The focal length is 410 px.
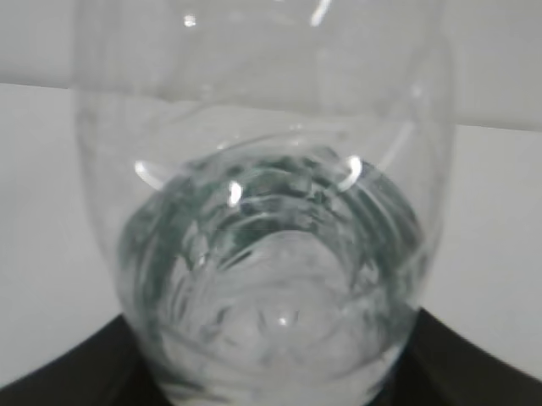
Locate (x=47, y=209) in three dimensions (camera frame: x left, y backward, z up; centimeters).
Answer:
(19.1, -35.6, -1.9)

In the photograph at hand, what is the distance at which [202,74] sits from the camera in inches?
14.15

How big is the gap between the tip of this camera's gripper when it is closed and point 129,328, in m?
0.047

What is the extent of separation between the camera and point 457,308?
0.871ft

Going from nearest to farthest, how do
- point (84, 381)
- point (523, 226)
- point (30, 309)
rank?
point (84, 381) → point (30, 309) → point (523, 226)

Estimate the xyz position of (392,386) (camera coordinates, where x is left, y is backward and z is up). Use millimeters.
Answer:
(-24, -83, -40)

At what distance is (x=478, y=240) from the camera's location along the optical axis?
0.317 meters

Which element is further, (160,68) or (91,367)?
(160,68)

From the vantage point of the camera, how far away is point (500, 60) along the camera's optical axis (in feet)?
1.403

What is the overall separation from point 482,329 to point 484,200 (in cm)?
14.0

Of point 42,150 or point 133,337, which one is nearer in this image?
point 133,337

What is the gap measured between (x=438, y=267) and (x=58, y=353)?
0.820ft

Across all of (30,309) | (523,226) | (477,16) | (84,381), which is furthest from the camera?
(477,16)

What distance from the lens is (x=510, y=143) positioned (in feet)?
1.437

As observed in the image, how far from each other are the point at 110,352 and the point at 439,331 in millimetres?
61

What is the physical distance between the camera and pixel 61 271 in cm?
29.7

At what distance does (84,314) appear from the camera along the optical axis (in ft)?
0.873

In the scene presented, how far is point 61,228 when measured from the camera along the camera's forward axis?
0.335m

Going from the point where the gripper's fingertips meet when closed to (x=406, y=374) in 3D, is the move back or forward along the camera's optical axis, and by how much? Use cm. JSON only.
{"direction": "back", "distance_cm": 4.7}

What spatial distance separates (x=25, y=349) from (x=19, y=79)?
45.6 centimetres

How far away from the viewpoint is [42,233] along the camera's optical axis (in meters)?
0.331

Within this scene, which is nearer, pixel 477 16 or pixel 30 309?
pixel 30 309

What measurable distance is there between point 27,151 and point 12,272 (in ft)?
0.604

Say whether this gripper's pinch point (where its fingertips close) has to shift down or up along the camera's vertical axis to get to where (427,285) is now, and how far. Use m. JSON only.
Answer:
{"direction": "down", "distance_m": 0.041}

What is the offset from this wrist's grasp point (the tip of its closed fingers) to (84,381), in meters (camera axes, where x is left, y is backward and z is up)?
(0.028, 0.057, -0.005)

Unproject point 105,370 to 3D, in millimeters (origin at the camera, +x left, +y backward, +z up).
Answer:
(27, -68, -30)

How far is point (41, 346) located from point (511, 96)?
0.481 m
